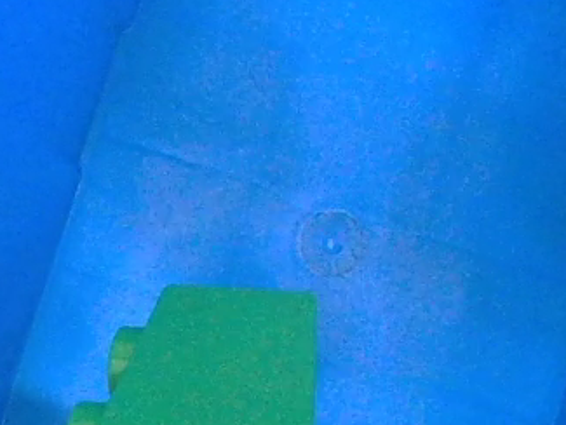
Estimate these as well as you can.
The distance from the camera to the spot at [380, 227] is 6.6 inches.
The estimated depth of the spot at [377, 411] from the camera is 6.4 inches.
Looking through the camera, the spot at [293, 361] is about 2.9 inches away.
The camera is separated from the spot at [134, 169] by 6.4 inches.
